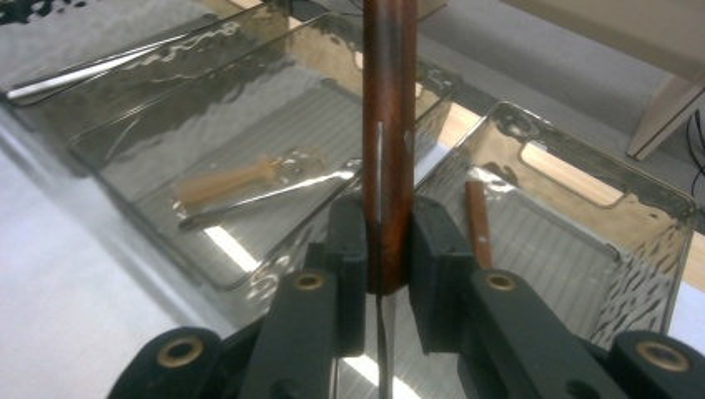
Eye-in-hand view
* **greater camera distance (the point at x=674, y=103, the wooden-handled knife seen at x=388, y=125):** The point at x=674, y=103.
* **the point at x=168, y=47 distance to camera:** 29.9 cm.
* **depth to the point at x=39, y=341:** 22.5 cm.
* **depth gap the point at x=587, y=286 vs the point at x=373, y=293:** 19.0 cm.
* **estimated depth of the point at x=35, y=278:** 24.8 cm.
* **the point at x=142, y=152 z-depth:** 27.1 cm.
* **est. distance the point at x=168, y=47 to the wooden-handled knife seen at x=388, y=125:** 28.7 cm.
